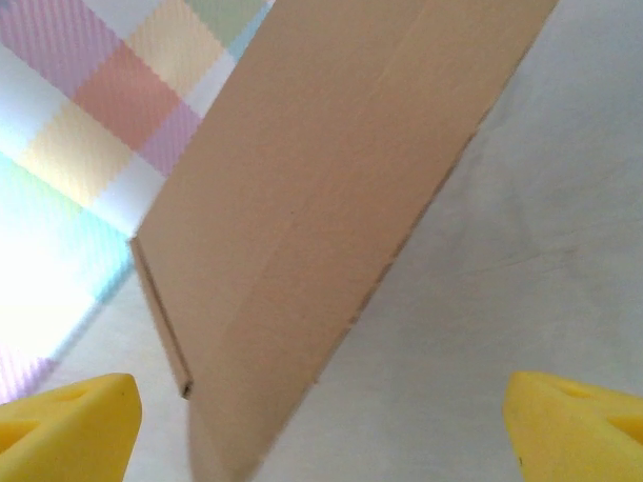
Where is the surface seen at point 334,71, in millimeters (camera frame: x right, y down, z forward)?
(5, -63, 151)

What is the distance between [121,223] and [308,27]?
0.41m

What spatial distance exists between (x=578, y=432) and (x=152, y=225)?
20.9cm

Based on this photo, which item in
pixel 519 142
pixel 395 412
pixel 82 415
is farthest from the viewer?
pixel 519 142

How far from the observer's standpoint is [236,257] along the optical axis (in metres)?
0.15

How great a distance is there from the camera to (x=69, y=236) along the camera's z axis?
0.48 meters

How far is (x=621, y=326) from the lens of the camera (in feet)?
0.60

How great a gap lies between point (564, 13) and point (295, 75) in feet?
0.89

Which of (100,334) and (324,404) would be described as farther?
(100,334)

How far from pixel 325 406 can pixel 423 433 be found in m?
0.06

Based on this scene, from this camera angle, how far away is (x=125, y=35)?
45.8 cm

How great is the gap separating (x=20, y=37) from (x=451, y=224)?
453 mm

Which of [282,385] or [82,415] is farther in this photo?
[282,385]

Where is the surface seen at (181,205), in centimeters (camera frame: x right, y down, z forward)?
(-7.0, -1.8, 20.7)

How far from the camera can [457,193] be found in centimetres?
28.1

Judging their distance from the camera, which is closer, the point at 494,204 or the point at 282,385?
the point at 282,385

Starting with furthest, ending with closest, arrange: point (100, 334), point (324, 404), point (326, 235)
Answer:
point (100, 334) > point (324, 404) > point (326, 235)

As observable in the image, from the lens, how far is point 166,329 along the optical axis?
0.17 meters

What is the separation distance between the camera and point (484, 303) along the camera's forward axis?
22.6cm

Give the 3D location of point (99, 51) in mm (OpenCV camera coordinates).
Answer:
(-245, -209, 447)

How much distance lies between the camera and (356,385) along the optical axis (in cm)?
24.3

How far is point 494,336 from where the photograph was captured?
21.4 centimetres

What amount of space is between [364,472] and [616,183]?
0.20 metres
